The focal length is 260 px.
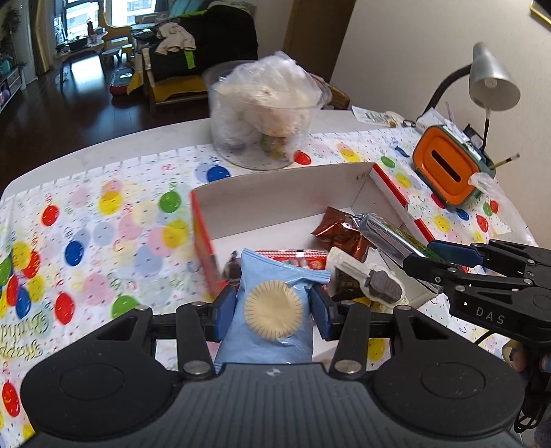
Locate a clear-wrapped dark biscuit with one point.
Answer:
[379,286]

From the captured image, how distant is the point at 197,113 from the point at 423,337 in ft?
6.657

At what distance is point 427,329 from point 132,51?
391.1 centimetres

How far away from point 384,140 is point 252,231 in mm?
496

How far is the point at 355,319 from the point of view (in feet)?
0.292

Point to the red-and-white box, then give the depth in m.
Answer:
[282,193], 0.352 m

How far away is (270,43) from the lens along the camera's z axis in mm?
1738

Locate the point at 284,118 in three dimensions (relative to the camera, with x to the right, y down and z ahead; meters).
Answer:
(0.018, -0.175, 0.381)

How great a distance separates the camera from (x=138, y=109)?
1788 mm

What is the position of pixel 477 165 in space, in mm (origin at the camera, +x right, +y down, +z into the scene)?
(440, -139, 415)

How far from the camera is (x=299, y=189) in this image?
361 mm

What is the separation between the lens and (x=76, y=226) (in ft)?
1.092

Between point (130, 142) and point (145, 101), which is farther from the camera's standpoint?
point (145, 101)

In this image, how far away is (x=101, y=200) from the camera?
37.1 centimetres

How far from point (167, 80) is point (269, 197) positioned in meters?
1.747

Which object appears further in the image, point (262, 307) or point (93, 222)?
point (93, 222)

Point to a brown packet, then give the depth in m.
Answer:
(339, 227), 0.359 m

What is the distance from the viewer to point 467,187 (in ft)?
1.489

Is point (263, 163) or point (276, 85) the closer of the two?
point (276, 85)

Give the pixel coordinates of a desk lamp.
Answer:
(492, 79)

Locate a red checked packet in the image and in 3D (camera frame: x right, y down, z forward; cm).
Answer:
[300,257], at (3.7, 3.7, 35.1)

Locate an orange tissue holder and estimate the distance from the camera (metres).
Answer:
(448, 165), 0.489 metres

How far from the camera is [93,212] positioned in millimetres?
354
